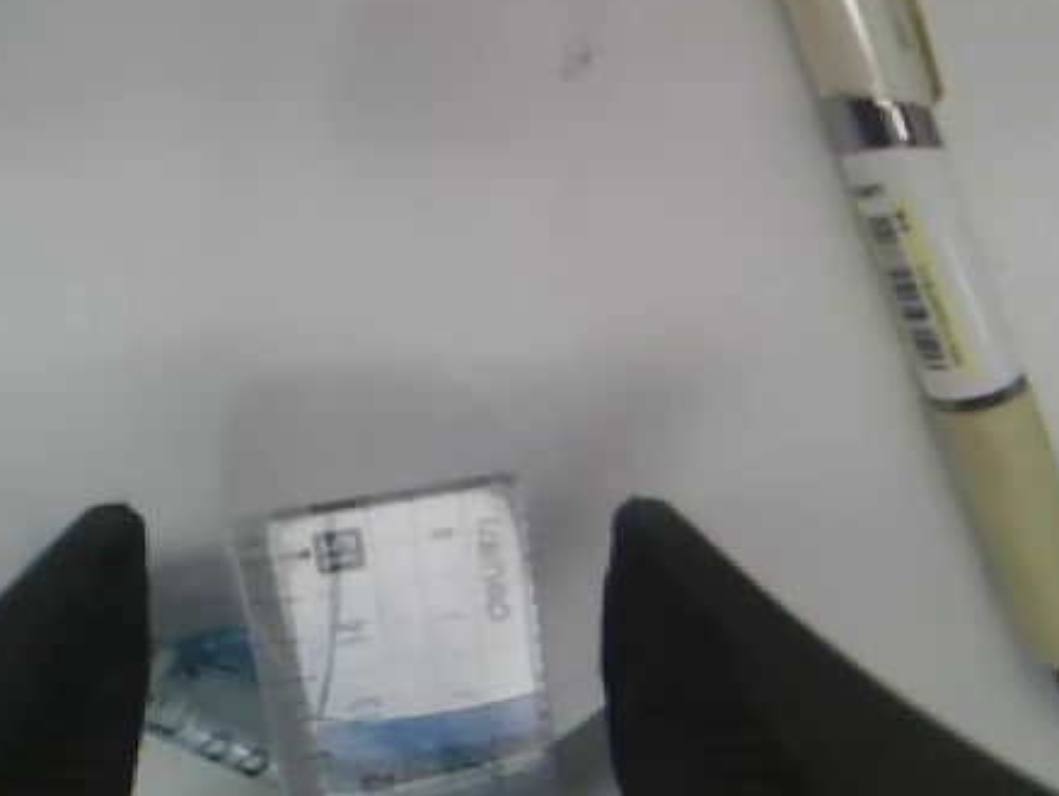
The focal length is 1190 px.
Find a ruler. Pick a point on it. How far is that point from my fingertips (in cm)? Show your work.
Where the fingertips would meet: pixel (377, 589), depth ≈ 12.0 cm
Ruler: pixel (390, 603), depth ≈ 11.8 cm
Ahead = object depth − fingertip depth = 11.8 − 12.0 = -0.2 cm
Right of the fingertips ≈ 0.1 cm
Down from the fingertips ≈ 0.1 cm
Total distance = √(ahead² + right² + down²) = √((-0.2)² + 0.1² + 0.1²) = 0.2 cm
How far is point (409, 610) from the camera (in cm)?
11.9
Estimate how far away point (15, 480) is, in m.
0.149
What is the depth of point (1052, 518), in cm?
14.8
